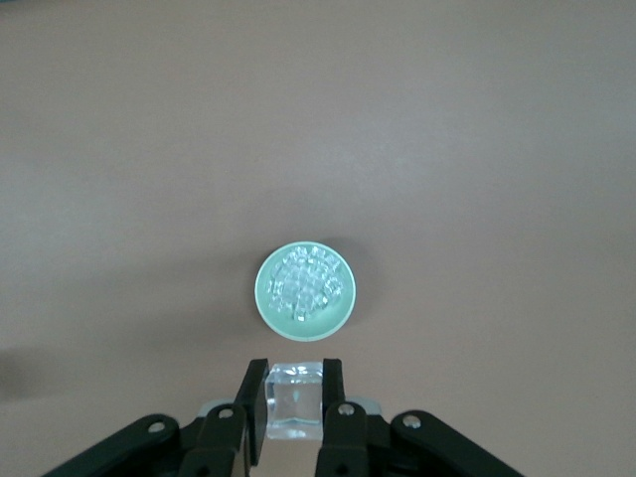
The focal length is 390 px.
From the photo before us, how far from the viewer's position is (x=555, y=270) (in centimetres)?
56.5

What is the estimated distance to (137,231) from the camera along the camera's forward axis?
1.825 feet

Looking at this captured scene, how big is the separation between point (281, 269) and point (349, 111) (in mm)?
241

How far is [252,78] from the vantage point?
536 mm

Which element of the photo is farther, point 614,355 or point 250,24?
point 614,355

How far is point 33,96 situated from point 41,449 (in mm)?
529

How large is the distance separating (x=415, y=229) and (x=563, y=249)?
223mm

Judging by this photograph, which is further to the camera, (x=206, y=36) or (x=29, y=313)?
(x=29, y=313)

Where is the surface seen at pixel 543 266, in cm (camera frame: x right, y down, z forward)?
(32.9, 4.0, 56.4)

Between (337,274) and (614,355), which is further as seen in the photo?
(614,355)

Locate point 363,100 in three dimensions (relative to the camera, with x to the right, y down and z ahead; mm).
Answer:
(60, -196, 540)

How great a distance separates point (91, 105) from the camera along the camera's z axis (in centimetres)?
53.8

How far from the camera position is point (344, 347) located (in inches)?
22.64

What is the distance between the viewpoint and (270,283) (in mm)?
533

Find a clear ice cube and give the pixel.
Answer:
[296, 397]

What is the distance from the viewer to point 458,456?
0.094 m

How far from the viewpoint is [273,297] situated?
0.536 metres

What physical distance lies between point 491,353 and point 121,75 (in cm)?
67.2
